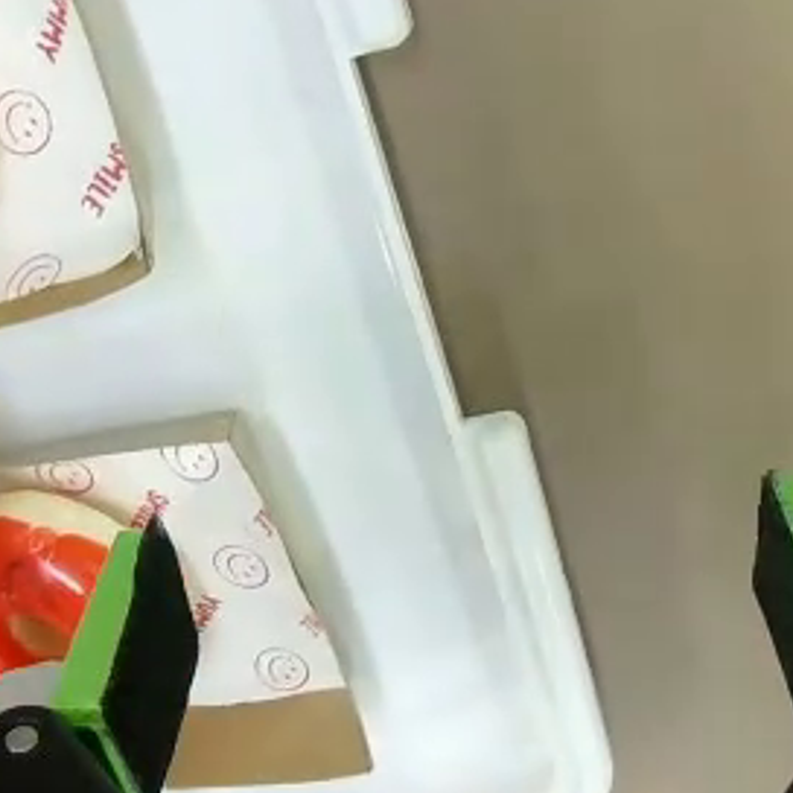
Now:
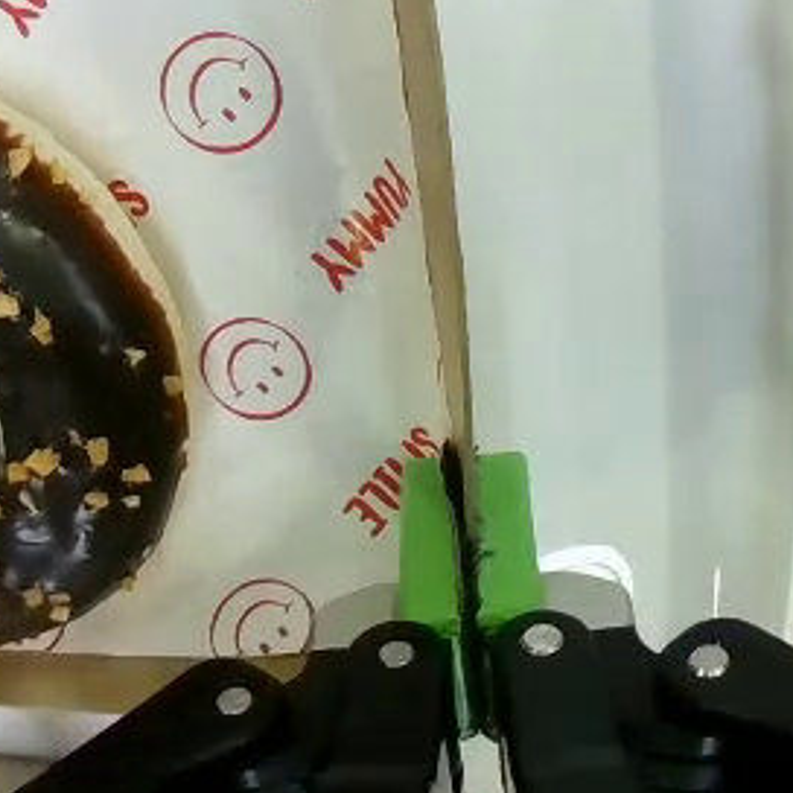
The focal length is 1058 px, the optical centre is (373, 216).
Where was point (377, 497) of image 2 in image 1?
[97, 192]
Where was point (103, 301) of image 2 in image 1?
out of view
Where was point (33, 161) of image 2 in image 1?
out of view
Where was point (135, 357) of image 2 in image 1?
out of view
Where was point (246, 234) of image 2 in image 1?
[0, 38]
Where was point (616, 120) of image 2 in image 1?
out of view
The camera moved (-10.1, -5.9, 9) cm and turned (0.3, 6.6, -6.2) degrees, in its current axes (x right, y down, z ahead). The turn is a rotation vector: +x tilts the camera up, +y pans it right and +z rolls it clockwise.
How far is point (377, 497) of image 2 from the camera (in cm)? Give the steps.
Match in image 1: (97, 192)
Lens distortion: small
Corrected for the turn = (97, 192) rotated by (-0.3, -6.6, 6.2) degrees = (-33, 159)
Shift in x = -33 - 377 = -410 px
Pixels from centre = -33 - 373 = -406 px
Depth = (focal length * move right - pixels from centre * move ahead) / shift = (1058 * (-10.1) - (-406) * 9) / (-410) = (-10685.8 - (-3654)) / (-410) = -7031.8 / (-410) = 17.2 cm
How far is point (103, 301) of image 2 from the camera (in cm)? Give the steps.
Match in image 1: out of view, so can't triangulate
Estimated depth ≈ 13.6 cm
